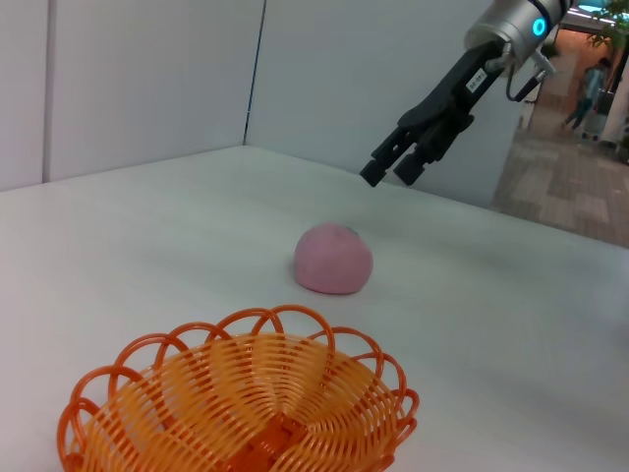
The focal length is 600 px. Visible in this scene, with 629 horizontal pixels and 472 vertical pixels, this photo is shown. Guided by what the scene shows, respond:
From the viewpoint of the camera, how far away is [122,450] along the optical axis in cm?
23.0

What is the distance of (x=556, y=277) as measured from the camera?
1.861 ft

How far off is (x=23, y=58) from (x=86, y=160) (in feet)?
0.407

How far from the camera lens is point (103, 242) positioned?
1.509ft

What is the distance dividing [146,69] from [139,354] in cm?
39.5

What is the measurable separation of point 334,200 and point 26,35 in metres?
0.346

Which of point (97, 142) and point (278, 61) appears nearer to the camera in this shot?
point (97, 142)

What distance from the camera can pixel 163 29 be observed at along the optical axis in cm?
63.7

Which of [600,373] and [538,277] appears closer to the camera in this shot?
[600,373]

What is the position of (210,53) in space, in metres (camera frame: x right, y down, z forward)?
(-0.117, -0.224, 0.726)

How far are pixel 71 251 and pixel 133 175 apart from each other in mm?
211

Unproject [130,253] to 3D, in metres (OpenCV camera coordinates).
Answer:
(-0.133, 0.011, 0.451)

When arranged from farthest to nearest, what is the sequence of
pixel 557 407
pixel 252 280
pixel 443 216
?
1. pixel 443 216
2. pixel 252 280
3. pixel 557 407

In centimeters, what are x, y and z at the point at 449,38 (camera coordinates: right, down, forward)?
(17.6, -24.9, 75.0)

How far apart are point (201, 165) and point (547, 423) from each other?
1.646ft

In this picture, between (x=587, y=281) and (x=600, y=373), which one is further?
(x=587, y=281)

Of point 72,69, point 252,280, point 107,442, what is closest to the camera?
point 107,442

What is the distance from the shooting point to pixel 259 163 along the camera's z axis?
0.782 metres

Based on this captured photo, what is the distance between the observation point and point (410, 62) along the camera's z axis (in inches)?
30.42

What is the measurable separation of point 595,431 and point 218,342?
217 millimetres

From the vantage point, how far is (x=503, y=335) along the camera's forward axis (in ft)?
1.416

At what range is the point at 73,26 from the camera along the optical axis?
0.529 m

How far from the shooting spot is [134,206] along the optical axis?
1.794ft
